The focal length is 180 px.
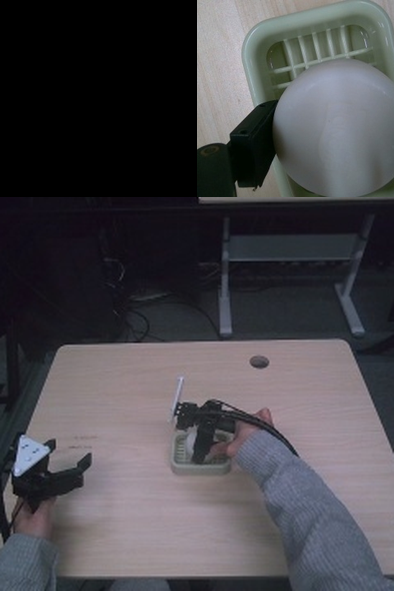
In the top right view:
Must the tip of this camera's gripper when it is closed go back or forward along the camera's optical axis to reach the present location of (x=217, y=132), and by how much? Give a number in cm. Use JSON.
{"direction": "forward", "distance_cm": 3.6}

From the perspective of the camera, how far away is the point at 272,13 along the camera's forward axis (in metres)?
0.129

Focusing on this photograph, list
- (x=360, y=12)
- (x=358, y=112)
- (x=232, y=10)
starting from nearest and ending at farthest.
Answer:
(x=358, y=112) < (x=360, y=12) < (x=232, y=10)

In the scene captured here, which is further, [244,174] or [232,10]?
[232,10]

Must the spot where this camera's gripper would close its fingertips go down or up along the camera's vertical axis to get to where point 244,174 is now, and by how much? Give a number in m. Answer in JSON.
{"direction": "down", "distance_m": 0.023}

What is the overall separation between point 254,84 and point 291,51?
30 mm

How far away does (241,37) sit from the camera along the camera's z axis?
0.134 meters

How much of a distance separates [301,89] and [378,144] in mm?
38

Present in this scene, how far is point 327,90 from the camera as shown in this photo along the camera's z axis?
2.66 inches

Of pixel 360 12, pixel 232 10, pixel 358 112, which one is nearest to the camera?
pixel 358 112

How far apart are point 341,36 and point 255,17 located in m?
0.064

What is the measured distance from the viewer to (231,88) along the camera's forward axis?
0.140 meters

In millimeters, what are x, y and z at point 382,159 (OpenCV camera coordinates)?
(36, 25, 69)

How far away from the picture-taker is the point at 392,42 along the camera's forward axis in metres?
0.089

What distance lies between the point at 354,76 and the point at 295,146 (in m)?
0.037

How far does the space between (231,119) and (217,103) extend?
0.052ft

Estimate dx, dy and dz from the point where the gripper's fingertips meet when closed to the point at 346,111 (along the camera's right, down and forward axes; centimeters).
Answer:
(-0.5, -0.2, -4.3)

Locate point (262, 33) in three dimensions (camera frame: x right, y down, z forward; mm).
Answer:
(-17, -35, 98)

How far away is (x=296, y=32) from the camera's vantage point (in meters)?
0.099

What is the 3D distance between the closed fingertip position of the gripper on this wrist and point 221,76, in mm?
87

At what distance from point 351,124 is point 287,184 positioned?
0.064m

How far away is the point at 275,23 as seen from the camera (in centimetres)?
9.6

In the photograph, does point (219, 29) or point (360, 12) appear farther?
point (219, 29)

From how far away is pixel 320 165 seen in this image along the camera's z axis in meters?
0.072

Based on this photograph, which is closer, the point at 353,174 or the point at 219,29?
the point at 353,174

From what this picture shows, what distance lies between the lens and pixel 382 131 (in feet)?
0.220

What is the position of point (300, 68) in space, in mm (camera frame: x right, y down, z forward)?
(4, -19, 112)
